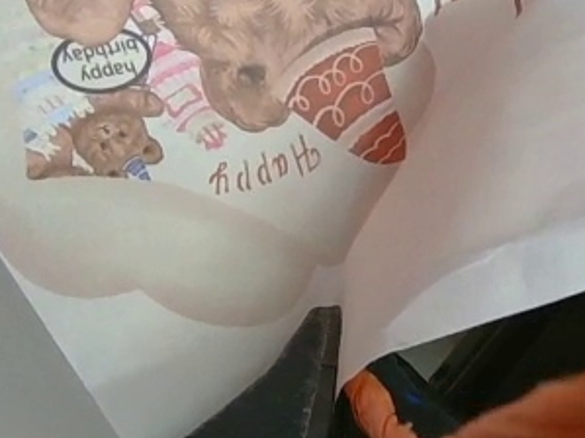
The image puts the point at [208, 394] at a depth of 0.159 m.
The distance between the lens and the point at [151, 157] is 0.168 m.
Relative to the camera, the point at [294, 6] sits at a depth of 0.178 m.
